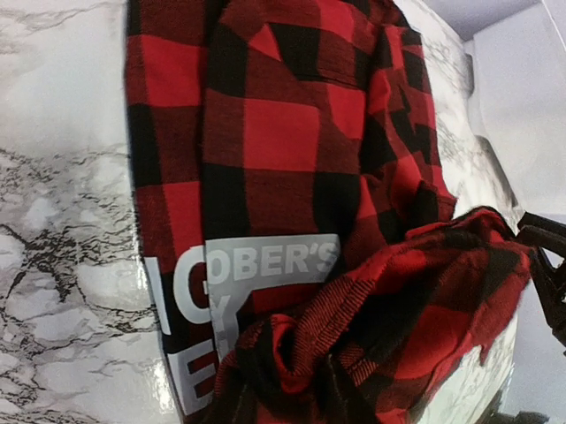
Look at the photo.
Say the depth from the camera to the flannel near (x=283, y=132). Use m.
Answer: 0.147
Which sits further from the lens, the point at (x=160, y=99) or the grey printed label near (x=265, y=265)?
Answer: grey printed label near (x=265, y=265)
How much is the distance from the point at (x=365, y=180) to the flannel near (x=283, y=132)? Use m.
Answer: 0.061
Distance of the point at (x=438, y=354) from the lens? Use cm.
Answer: 12.7
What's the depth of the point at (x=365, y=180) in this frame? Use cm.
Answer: 17.7
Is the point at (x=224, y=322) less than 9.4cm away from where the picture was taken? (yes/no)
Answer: No
